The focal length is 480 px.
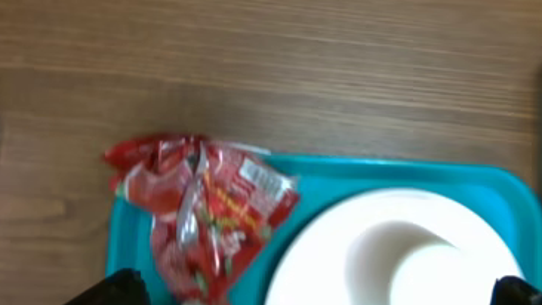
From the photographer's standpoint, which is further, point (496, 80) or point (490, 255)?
point (496, 80)

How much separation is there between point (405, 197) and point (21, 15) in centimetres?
29.3

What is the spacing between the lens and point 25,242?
335mm

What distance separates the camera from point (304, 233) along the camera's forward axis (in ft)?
1.070

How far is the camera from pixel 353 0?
13.90 inches

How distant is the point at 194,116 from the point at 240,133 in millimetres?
34

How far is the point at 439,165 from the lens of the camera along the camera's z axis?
0.335 m

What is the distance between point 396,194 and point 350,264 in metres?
0.057

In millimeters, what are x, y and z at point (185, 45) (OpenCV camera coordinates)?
(-60, -77, 346)

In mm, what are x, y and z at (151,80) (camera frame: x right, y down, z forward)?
(-82, -51, 344)

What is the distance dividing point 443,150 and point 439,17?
103 millimetres

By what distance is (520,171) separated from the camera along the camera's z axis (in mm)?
352

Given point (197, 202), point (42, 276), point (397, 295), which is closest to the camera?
point (397, 295)

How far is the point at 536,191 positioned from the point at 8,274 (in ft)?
1.236

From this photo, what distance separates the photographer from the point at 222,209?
1.027 ft

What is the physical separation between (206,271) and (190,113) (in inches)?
4.25

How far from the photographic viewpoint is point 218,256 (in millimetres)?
316

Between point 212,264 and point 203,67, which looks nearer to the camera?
point 212,264

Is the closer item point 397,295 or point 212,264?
point 397,295

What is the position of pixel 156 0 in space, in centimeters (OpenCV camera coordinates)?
(-8.1, -10.9, 34.7)

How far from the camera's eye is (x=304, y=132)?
0.347 metres

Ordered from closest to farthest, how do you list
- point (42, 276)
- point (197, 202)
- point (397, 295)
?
1. point (397, 295)
2. point (197, 202)
3. point (42, 276)

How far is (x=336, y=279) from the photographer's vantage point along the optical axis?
333 mm
